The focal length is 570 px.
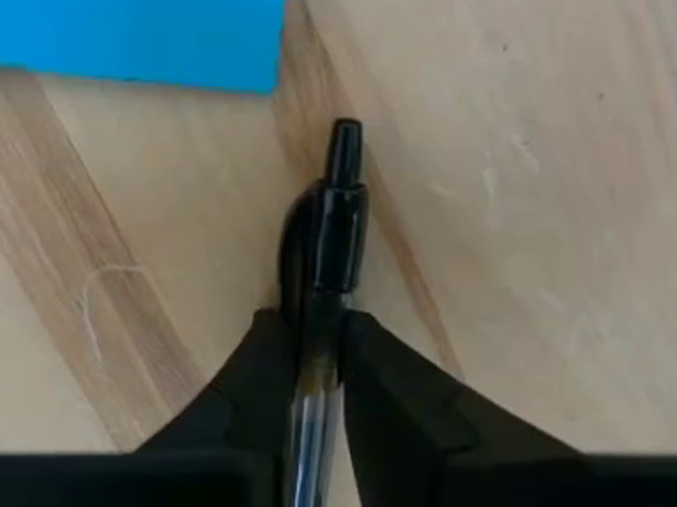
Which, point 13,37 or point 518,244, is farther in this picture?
point 518,244

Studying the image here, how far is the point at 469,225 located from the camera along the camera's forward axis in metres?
0.09

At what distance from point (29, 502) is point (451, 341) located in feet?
0.25

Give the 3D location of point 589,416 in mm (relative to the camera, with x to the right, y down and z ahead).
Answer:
(43, 28, 106)

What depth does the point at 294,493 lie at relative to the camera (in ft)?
0.33

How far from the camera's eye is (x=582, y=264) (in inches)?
3.75

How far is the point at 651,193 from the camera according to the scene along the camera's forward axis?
3.64 inches

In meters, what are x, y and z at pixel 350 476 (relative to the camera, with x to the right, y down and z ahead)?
(0.002, 0.040, 0.105)

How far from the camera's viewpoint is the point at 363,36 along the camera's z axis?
3.10 inches

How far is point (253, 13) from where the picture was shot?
72 mm

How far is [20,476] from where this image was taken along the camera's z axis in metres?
0.03

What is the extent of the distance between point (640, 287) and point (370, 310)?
0.04m

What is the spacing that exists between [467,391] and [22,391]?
2.84 inches

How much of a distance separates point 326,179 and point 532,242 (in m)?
0.03

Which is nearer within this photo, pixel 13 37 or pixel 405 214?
pixel 13 37

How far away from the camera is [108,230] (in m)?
0.08

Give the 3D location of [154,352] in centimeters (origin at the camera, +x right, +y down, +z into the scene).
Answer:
(-3.1, 1.6, 9.2)

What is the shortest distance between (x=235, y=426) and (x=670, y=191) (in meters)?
0.07

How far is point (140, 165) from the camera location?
8.1 cm

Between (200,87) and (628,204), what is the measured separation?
66mm

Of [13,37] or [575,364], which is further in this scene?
[575,364]
